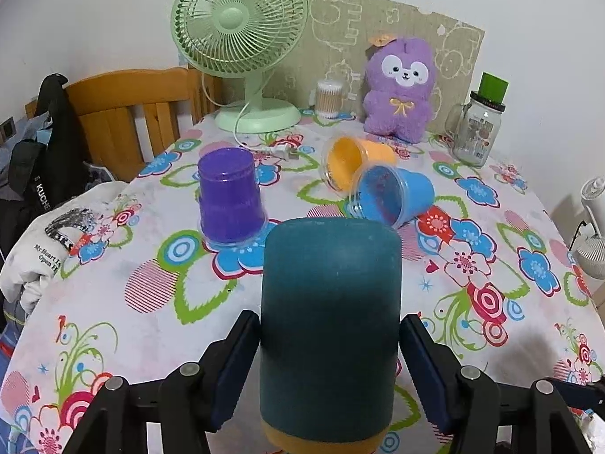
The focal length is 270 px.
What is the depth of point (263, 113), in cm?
48.2
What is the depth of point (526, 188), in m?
0.466
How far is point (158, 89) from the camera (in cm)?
51.5
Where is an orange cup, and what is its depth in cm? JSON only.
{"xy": [346, 153], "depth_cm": 34.5}
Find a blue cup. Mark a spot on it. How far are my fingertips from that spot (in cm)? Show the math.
Where the fingertips would meet: pixel (327, 316), depth ≈ 13.1 cm
Blue cup: pixel (390, 196), depth ≈ 31.5 cm
Ahead = object depth - fingertip depth = 31.5 - 13.1 = 18.4 cm
Right of the fingertips ≈ 7.5 cm
Down from the fingertips ≈ -9.2 cm
Distance = sqrt(ahead^2 + right^2 + down^2) = sqrt(18.4^2 + 7.5^2 + (-9.2)^2) = 21.9 cm
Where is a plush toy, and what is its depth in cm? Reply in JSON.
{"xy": [400, 72], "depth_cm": 43.3}
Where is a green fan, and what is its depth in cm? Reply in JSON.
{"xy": [226, 40], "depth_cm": 30.5}
